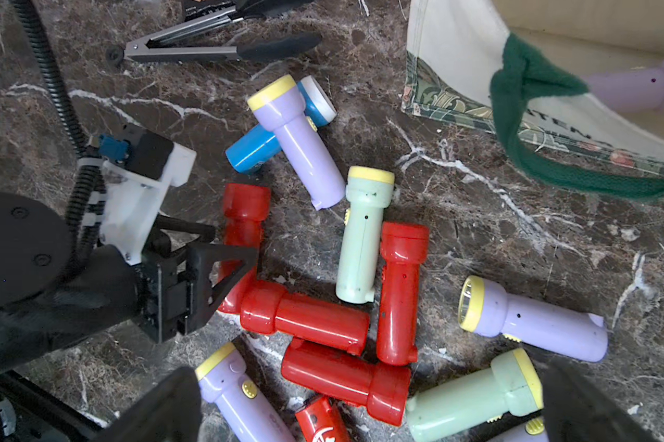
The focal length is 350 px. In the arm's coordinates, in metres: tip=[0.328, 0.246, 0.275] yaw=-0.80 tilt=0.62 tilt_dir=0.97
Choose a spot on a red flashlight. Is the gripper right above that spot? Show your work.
Red flashlight: pixel (360, 383)
Spot straight below the gripper: (407, 281)
Offset right in the picture ≈ -0.043 m
Offset up in the picture ≈ -0.085 m
Picture right, in the arm's axes = (cos(yaw), sin(yaw)) = (cos(-0.80), sin(-0.80)) = (0.697, -0.717)
Picture up, in the arm's axes = (-sin(yaw), cos(yaw)) = (0.717, 0.697)
Move = offset right · picture right + offset up · picture up = -0.043 · (0.697, -0.717) + (-0.085) · (0.717, 0.697) = (-0.091, -0.028) m
New position = tip + move = (0.328, 0.246) + (-0.091, -0.028) = (0.237, 0.218) m
Length of the move = √((-0.091)² + (-0.028)²) = 0.095 m
Lined up (within 0.02 m)? 0.095 ≥ 0.02, so no
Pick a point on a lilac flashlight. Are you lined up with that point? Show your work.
Lilac flashlight: pixel (228, 389)
Spot straight below the gripper: (407, 281)
Offset right in the picture ≈ -0.168 m
Offset up in the picture ≈ -0.096 m
Picture right, in the arm's axes = (cos(yaw), sin(yaw)) = (cos(-0.80), sin(-0.80)) = (0.697, -0.717)
Picture up, in the arm's axes = (-sin(yaw), cos(yaw)) = (0.717, 0.697)
Move = offset right · picture right + offset up · picture up = -0.168 · (0.697, -0.717) + (-0.096) · (0.717, 0.697) = (-0.186, 0.054) m
New position = tip + move = (0.328, 0.246) + (-0.186, 0.054) = (0.142, 0.300) m
Length of the move = √((-0.186)² + 0.054²) = 0.194 m
Lined up (within 0.02 m)? 0.194 ≥ 0.02, so no
